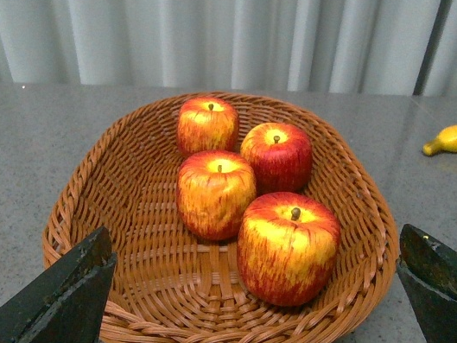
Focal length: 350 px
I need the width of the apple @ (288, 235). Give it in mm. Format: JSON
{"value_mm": 62}
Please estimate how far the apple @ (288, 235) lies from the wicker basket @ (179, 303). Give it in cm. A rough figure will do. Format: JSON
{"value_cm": 9}
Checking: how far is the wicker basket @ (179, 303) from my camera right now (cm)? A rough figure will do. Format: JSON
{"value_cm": 24}
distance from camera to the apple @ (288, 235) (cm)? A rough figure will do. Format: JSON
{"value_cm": 20}
